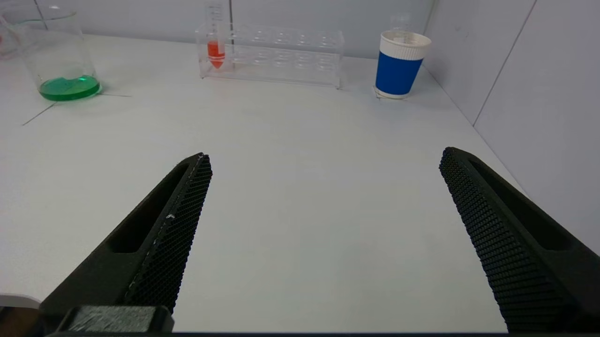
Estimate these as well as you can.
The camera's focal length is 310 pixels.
[INFO] depth reading for the spot at pixel x=470, y=275: 25 cm
[INFO] the spot at pixel x=575, y=266 camera depth: 7 cm
[INFO] front-most of the spot at pixel x=128, y=28, the spot at pixel x=573, y=185: the spot at pixel x=573, y=185
[INFO] the spot at pixel x=35, y=191 camera range: 29 cm
[INFO] camera-to-spot at pixel x=561, y=269 distance: 7 cm
[INFO] distance camera to the spot at pixel x=293, y=236: 27 cm
[INFO] estimated 3D distance, the spot at pixel x=293, y=236 to the spot at pixel x=575, y=266: 21 cm
[INFO] the spot at pixel x=35, y=191 ↔ the spot at pixel x=573, y=185 distance: 51 cm
